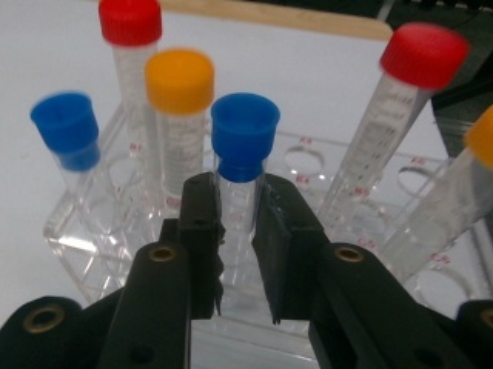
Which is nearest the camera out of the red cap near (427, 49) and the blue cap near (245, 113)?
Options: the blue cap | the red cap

the blue cap

